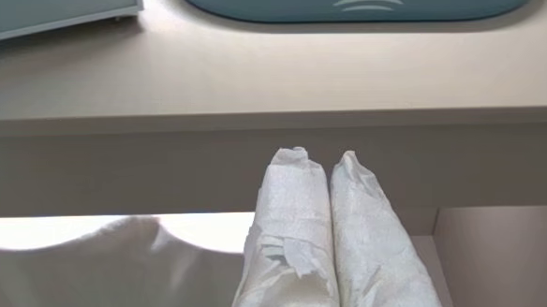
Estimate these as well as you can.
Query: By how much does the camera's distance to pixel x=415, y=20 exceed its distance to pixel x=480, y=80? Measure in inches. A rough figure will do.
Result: 3 inches
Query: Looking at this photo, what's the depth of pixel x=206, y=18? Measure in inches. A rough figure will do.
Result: 21 inches
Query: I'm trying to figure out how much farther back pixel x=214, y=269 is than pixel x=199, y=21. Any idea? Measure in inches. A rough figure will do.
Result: 5 inches
